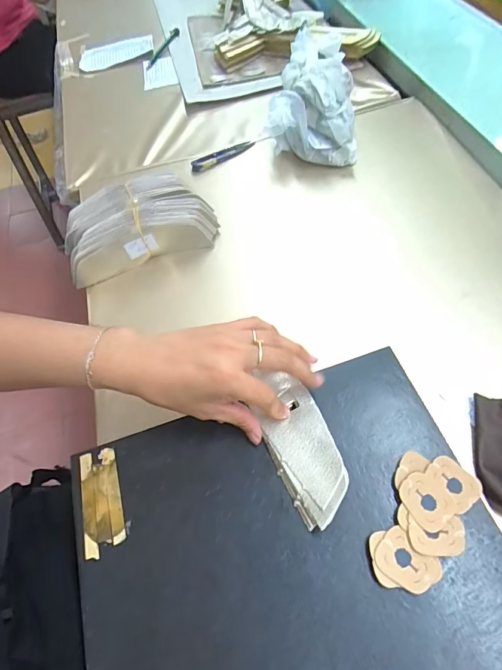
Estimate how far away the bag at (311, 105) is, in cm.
53.8
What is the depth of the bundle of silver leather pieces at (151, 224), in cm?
47.8
